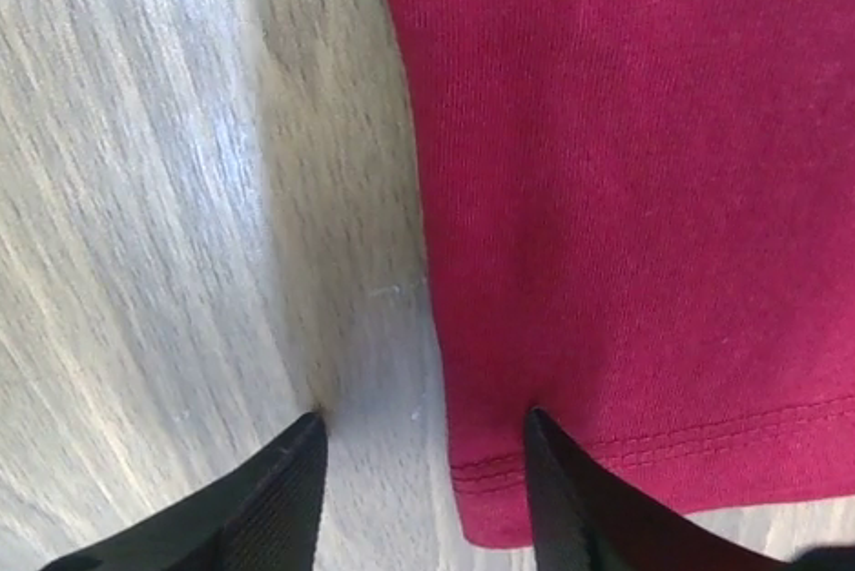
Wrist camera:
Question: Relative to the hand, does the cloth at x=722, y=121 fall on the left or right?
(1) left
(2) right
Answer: 2

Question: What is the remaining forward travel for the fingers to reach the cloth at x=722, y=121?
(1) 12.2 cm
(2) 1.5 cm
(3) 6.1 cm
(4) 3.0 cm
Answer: 2

